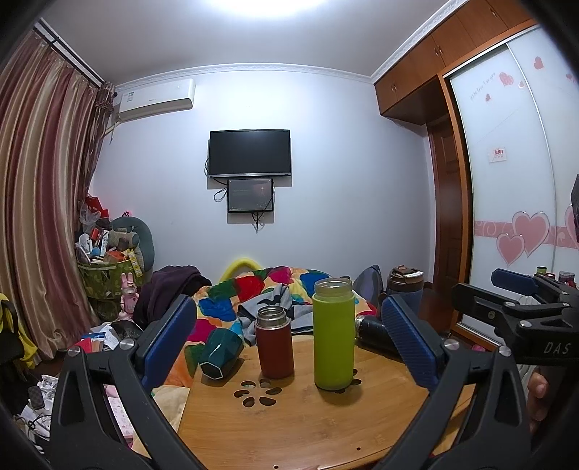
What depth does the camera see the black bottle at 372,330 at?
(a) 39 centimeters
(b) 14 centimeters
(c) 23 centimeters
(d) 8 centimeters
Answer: (a)
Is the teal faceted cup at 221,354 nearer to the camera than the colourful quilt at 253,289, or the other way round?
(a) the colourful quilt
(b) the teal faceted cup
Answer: (b)
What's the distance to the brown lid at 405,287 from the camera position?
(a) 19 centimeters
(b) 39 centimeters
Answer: (b)
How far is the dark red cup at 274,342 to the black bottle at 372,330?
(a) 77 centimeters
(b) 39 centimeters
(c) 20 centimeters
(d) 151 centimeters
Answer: (c)
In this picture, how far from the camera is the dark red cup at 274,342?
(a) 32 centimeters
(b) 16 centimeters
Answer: (a)
